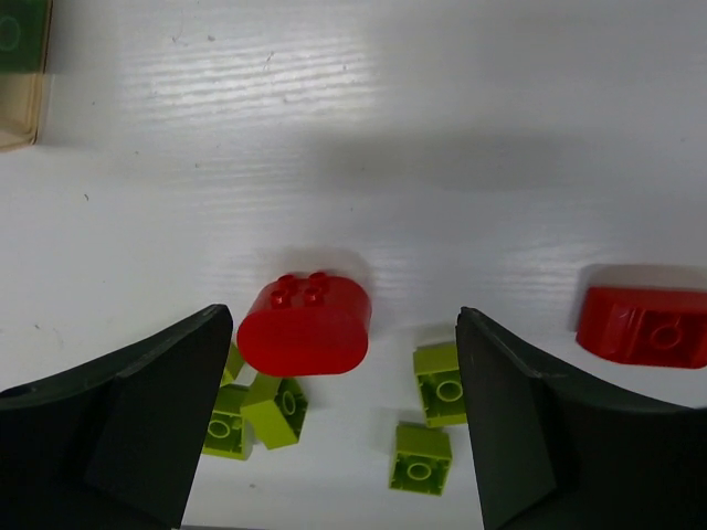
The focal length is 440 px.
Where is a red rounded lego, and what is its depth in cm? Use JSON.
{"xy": [305, 325], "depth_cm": 20.0}
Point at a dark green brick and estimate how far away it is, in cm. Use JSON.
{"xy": [20, 21], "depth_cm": 17.1}
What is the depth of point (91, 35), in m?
0.186
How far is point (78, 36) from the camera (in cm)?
18.6
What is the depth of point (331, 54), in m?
0.180
